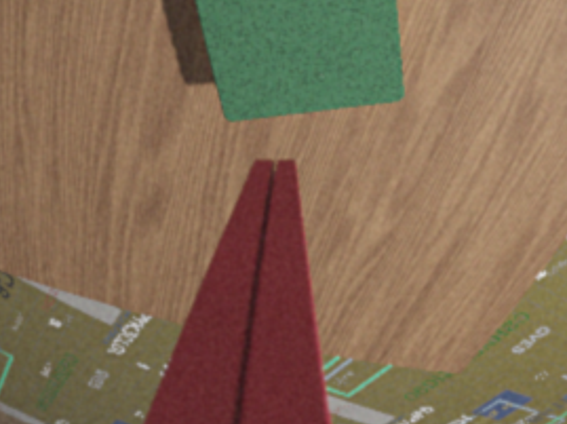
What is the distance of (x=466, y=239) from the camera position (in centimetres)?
29.4

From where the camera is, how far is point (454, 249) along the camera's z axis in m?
0.299

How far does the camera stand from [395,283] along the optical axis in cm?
31.8

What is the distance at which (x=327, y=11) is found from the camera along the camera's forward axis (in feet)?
0.600

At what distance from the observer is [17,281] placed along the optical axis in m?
0.344

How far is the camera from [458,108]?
0.243 m

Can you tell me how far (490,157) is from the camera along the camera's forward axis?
259 mm

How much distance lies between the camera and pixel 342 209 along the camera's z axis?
0.933 ft
